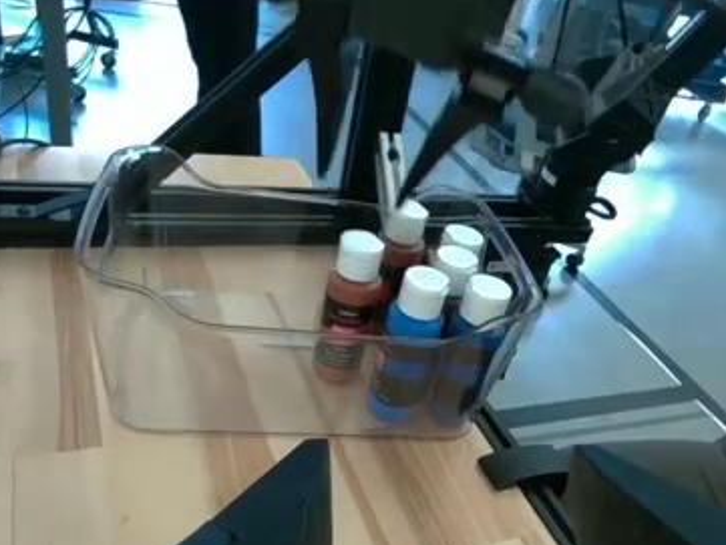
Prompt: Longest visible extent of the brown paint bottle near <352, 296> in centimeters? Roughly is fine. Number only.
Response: 9

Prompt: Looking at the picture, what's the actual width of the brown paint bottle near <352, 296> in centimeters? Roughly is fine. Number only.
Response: 3

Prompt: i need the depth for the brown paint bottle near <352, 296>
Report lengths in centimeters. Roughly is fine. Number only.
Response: 40

